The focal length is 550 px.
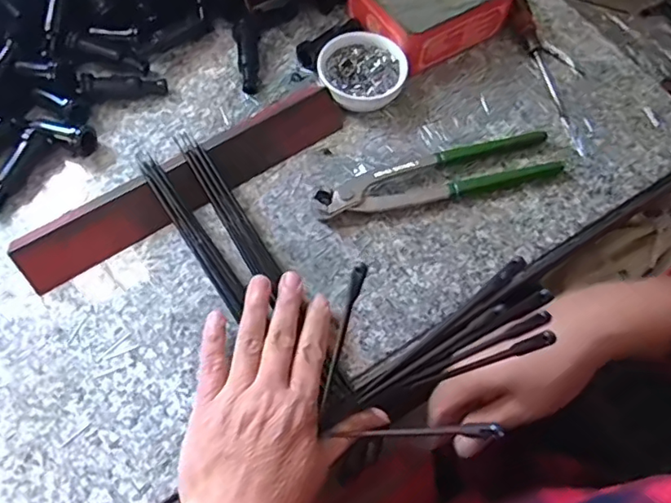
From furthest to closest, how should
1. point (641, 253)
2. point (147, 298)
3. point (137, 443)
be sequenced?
point (641, 253) > point (147, 298) > point (137, 443)

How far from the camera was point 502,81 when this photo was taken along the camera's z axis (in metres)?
0.484

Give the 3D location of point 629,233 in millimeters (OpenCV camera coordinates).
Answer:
(448, -28, 843)

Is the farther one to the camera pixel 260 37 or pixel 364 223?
pixel 260 37

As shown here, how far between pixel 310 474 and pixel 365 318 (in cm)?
10.9

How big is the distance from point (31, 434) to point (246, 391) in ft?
0.462

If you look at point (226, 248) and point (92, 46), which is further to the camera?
point (92, 46)

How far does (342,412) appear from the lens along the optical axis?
1.173ft

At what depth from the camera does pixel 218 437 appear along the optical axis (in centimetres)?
32.1

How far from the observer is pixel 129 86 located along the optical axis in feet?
1.484

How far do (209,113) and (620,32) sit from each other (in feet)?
1.387

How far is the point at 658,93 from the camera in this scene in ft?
1.599

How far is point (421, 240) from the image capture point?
0.415 m

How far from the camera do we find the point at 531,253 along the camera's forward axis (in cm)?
41.5

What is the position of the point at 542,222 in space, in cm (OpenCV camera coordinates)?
(16.0, -2.2, 42.6)

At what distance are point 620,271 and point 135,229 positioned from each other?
0.742m

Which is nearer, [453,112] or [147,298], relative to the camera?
[147,298]

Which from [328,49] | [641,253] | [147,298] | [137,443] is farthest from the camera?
[641,253]

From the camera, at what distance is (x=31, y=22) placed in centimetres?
45.2

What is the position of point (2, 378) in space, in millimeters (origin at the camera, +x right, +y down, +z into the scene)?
(-217, 83, 360)

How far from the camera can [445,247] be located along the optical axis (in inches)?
16.29

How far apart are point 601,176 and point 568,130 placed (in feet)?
0.161

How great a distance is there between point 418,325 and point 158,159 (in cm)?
24.2
